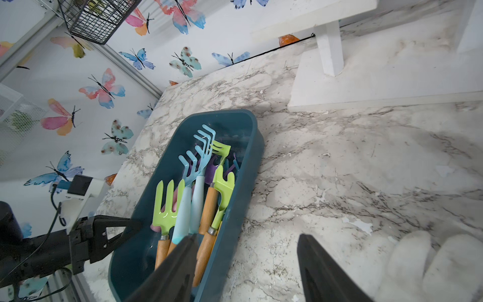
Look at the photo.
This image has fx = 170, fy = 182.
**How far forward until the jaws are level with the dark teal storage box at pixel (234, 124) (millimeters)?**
About 290 millimeters.

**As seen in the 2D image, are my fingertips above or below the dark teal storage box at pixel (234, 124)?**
Below.

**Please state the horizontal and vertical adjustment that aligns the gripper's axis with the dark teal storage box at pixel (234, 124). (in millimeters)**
Left 21 millimeters, down 30 millimeters.

